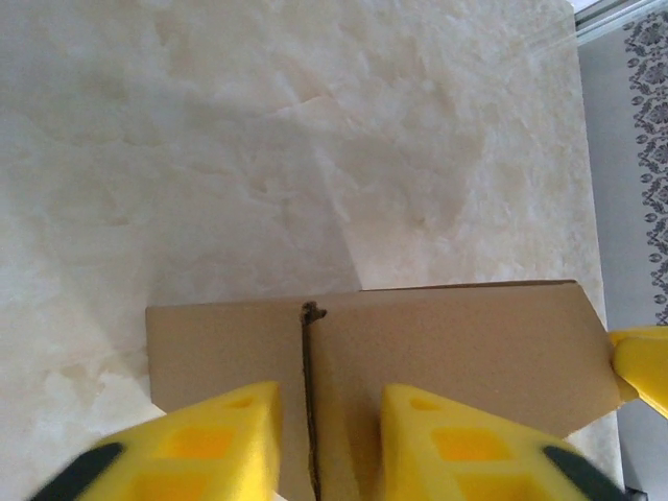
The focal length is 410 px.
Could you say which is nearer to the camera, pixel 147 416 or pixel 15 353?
pixel 15 353

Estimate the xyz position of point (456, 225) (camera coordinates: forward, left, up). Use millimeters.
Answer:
(383, -121, 26)

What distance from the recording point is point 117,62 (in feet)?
0.715

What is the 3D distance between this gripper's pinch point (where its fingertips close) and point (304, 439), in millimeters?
15

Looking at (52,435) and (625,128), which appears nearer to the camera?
(52,435)

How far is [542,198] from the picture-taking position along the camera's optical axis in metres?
0.489

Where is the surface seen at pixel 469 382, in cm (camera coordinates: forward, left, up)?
(11.6, -4.0, -3.6)

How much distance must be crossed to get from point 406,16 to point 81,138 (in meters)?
0.299

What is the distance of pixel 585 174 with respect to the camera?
0.573 meters

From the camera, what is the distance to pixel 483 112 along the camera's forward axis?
1.412ft

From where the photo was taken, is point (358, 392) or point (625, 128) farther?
point (625, 128)

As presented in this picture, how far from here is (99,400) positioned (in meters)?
0.198

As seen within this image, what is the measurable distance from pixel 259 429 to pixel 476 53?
0.468m

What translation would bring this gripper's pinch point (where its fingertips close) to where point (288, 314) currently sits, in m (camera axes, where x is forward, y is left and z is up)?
(0.014, 0.011, 0.018)

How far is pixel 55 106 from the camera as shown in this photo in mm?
199

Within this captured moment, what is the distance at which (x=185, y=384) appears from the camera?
17.0cm

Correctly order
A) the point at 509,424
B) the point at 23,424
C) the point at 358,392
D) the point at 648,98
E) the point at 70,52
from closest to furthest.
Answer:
the point at 509,424, the point at 358,392, the point at 23,424, the point at 70,52, the point at 648,98

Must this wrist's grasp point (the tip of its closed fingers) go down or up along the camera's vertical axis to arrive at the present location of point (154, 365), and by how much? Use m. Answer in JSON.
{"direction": "down", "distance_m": 0.021}

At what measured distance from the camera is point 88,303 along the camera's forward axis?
0.200 m

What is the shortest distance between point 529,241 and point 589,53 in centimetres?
42.2

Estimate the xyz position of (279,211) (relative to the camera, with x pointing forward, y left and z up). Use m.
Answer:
(0.270, 0.031, 0.028)

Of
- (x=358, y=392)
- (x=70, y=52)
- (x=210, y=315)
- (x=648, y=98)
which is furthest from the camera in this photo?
(x=648, y=98)

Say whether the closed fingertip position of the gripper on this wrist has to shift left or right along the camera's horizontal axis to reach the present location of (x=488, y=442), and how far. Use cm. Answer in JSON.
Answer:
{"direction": "right", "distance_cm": 2.7}

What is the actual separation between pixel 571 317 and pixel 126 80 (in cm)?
24.4

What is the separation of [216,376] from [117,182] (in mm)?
126

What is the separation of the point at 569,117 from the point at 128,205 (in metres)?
0.580

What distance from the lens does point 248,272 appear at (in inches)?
9.94
